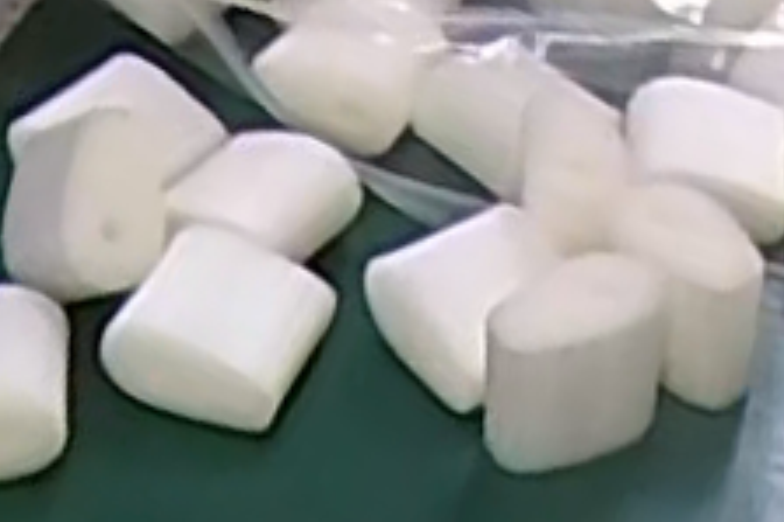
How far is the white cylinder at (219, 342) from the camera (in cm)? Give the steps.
Opposite edges: (256, 243), (159, 411)
Real size: about 3.9 cm
Size in the image = sqrt((256 - 159)^2 + (411 - 243)^2) = 194 px
Focal length: about 1990 px
Depth = focal length * real size / size in the image = 1990 * 3.9 / 194 = 40.0 cm
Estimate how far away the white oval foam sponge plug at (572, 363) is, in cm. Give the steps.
Opposite edges: (572, 257), (572, 466)
Real size: about 4.1 cm
Size in the image = 466 - 257 = 209 px
Depth = focal length * real size / size in the image = 1990 * 4.1 / 209 = 39.0 cm
